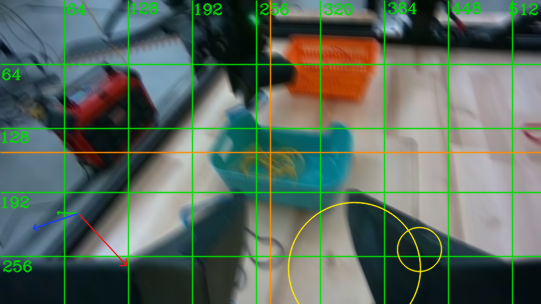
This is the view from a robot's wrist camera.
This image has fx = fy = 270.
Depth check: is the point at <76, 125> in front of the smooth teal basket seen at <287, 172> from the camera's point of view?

nope

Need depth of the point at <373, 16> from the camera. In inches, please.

approx. 25.6 inches

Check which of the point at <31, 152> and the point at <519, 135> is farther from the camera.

the point at <31, 152>

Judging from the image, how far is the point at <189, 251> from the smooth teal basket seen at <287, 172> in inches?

approx. 11.6 inches

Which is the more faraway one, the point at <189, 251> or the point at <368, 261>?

the point at <368, 261>

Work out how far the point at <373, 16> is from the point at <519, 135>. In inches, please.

approx. 16.8 inches

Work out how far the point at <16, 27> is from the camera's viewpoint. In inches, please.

approx. 124.8 inches

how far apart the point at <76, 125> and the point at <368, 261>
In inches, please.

approx. 62.4 inches

